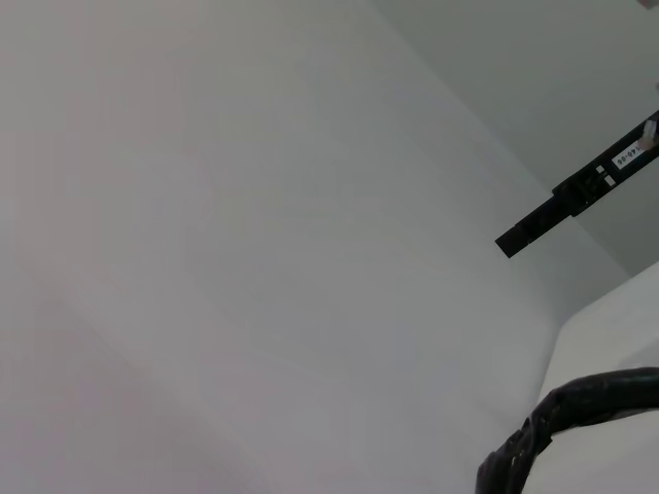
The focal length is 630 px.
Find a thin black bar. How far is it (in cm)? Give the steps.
Pixel: (578, 196)
Edges: (574, 173), (595, 201)
Size in pixels = √((595 - 574)² + (201 - 173)²) = 35 px
Physical size ≈ 4.0 cm
Depth = focal length × physical size / size in pixels = 630 × 4.0 / 35 = 72.0 cm
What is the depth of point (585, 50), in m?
0.92
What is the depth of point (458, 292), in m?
0.70
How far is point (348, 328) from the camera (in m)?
0.56
